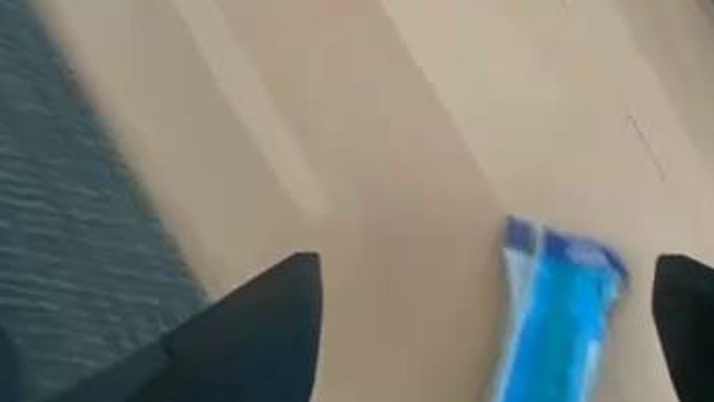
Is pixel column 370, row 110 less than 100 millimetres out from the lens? no
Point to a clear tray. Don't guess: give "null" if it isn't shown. null
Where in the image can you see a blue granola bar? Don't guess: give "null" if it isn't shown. column 543, row 374
